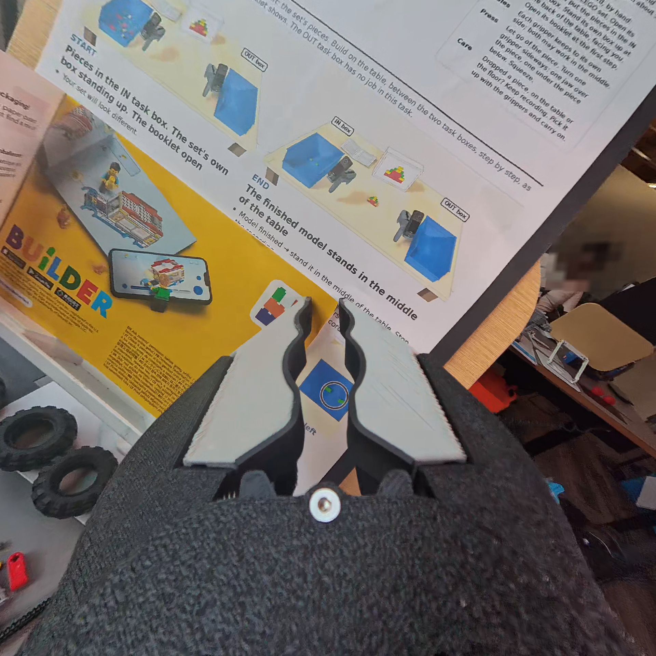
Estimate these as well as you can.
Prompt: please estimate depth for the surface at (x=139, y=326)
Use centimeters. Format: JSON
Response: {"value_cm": 17}

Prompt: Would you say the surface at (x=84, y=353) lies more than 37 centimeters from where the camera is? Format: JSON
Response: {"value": false}

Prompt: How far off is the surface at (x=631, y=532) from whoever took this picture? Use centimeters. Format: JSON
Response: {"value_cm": 195}

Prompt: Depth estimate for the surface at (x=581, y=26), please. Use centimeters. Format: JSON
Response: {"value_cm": 14}

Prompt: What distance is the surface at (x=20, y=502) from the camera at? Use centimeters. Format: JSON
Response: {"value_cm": 23}

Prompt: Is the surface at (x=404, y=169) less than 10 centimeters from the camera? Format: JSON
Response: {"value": false}

